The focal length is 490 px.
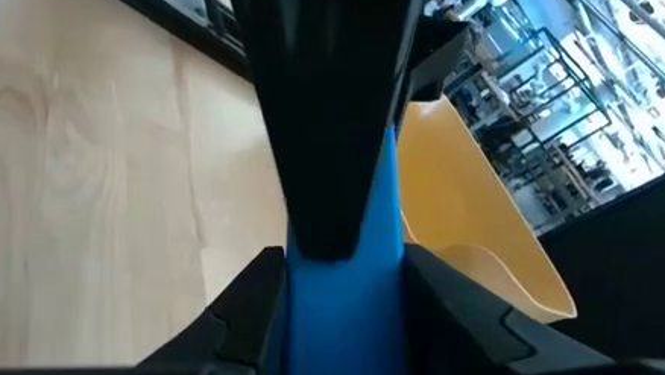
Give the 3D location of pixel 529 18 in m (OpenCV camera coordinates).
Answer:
(1.529, -1.321, 3.991)

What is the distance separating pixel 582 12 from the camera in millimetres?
4270

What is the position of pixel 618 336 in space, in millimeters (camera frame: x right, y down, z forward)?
(717, 375, 1307)

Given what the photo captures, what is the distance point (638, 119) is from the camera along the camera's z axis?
13.602 ft

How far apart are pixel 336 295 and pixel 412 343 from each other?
0.051ft

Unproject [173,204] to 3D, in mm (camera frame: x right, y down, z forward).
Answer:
(-93, 10, 284)

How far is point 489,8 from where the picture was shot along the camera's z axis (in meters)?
3.454

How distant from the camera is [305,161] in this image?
0.097 m

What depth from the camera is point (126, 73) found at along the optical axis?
1.038 feet

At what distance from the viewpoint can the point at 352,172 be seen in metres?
0.095

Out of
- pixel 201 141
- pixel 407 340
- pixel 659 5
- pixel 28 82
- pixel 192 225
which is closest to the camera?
pixel 407 340

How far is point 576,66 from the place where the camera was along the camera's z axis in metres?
4.306

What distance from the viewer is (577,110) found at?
4.318 meters

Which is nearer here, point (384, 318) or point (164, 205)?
point (384, 318)

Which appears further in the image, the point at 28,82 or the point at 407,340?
the point at 28,82

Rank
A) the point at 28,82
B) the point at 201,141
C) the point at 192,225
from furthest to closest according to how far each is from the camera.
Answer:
the point at 201,141 > the point at 192,225 > the point at 28,82

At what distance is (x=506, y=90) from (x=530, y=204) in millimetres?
1022

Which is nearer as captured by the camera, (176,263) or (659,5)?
(176,263)

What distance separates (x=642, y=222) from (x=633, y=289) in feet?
0.583

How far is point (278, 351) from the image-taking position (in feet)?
0.260

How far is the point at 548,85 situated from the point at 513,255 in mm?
4369

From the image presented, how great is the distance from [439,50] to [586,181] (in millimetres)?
4600

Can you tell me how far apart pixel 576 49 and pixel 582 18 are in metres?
0.250
